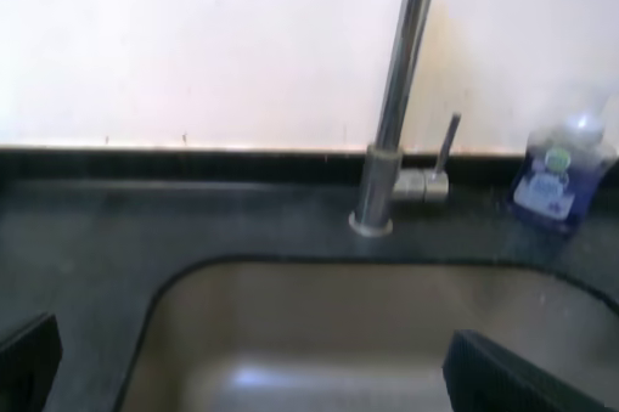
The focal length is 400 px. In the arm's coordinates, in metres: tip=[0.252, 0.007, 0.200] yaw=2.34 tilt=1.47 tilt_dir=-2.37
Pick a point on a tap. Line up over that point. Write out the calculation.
Tap: pixel (401, 101)
Spot straight below the gripper: below the image
Error right in the image ~ 0.136 m
Error up in the image ~ 0.313 m
Image right, in the arm's axes = (cos(yaw), sin(yaw)) = (cos(2.34), sin(2.34)) = (-0.696, 0.718)
Image up, in the arm's axes = (-sin(yaw), cos(yaw)) = (-0.718, -0.696)
Move = error right * image right + error up * image up = 0.136 * (-0.696, 0.718) + 0.313 * (-0.718, -0.696) = (-0.319, -0.120) m
Target = tip + move = (0.252, 0.007) + (-0.319, -0.120) = (-0.067, -0.113) m
Length of the move = sqrt((-0.319)**2 + (-0.120)**2) = 0.341 m
Lined up before moving (within 0.02 m)? 0.341 >= 0.02, so no
